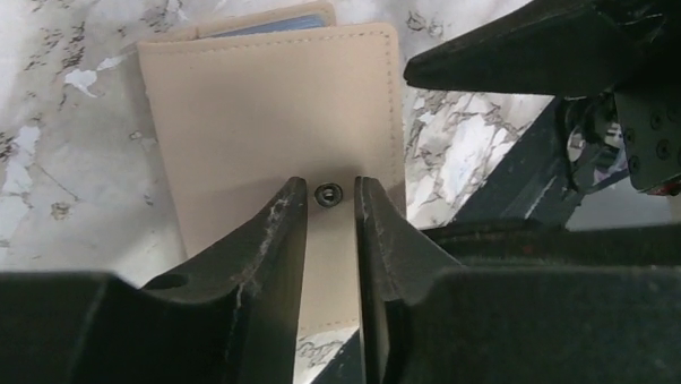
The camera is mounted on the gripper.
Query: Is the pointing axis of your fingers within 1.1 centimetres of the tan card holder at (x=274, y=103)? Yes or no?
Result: No
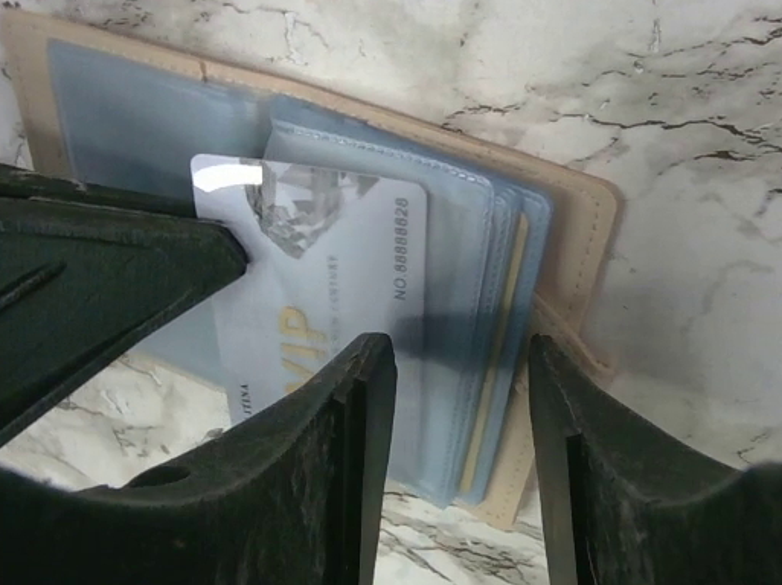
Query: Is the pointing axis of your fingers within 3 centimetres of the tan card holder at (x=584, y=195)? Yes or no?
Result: No
